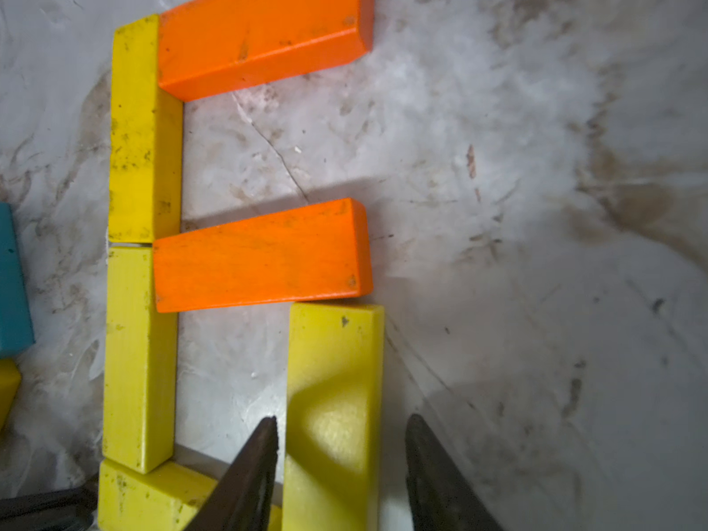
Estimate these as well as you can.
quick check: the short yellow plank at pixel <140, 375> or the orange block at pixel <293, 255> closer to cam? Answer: orange block
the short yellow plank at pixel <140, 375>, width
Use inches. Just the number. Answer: 1.2
